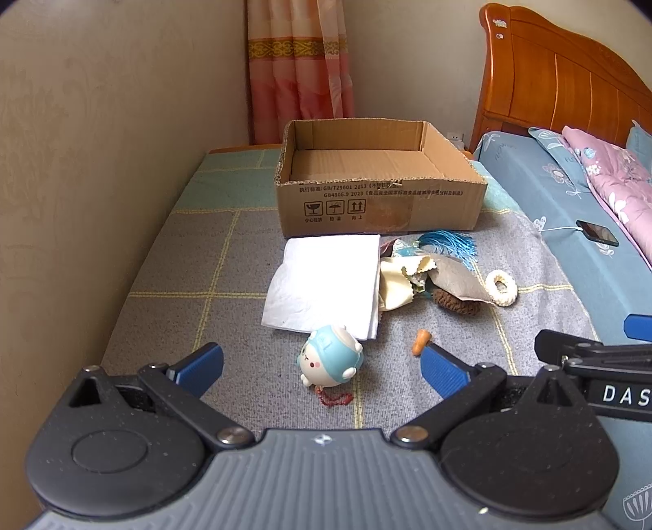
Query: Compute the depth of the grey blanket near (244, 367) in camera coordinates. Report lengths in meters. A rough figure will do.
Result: Approximately 0.25 m.
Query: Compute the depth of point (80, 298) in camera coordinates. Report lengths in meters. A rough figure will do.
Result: Approximately 0.24 m.
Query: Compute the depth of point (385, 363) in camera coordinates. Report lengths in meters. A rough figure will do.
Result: Approximately 0.25 m.
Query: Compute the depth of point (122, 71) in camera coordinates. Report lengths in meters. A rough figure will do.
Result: Approximately 0.25 m.
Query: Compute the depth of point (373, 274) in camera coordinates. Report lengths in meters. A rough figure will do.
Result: Approximately 0.28 m.
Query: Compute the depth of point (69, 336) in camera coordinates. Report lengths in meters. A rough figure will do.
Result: Approximately 0.22 m.
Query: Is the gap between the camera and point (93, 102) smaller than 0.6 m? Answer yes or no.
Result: yes
